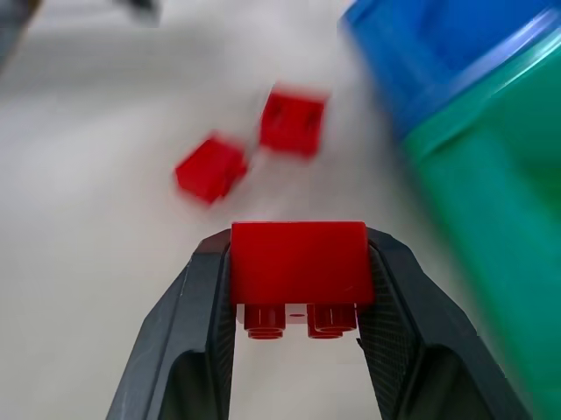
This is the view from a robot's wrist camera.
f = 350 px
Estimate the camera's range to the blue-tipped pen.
not in frame

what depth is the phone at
not in the image

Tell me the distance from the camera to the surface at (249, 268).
7.9 cm

